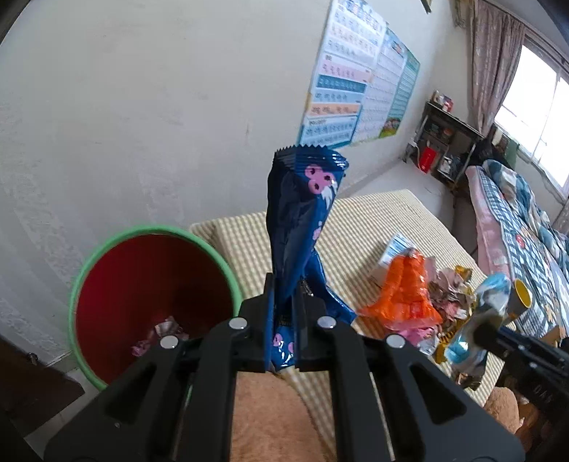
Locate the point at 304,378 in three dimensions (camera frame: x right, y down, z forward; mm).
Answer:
(23, 168, 212)

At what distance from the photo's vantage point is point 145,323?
1.156 ft

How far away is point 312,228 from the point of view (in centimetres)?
9.9

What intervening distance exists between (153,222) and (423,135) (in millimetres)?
2588

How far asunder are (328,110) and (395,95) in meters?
0.697

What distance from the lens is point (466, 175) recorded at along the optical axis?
5.522 feet

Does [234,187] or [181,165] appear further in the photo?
[234,187]

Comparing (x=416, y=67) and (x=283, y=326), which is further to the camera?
(x=416, y=67)

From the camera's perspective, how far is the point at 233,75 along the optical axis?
0.345m

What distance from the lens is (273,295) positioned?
10.0cm

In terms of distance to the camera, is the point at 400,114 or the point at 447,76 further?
the point at 447,76

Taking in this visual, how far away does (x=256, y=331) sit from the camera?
0.079 meters

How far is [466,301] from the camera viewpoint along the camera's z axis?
24.5cm

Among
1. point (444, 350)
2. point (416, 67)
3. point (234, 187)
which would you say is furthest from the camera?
point (416, 67)

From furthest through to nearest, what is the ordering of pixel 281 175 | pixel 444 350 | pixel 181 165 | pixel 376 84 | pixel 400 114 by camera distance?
pixel 400 114 → pixel 376 84 → pixel 181 165 → pixel 444 350 → pixel 281 175

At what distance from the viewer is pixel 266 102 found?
45.1 cm

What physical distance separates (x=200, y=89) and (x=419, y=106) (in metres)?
1.992

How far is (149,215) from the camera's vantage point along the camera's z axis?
40.7cm

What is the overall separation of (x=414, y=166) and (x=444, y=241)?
2.032m

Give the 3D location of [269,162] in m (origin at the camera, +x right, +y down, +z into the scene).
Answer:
(-0.042, -0.192, 0.602)

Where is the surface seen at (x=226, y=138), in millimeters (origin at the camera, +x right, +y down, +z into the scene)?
(-125, -199, 443)

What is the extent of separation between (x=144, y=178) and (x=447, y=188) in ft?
8.433

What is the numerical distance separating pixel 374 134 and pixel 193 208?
1035 millimetres
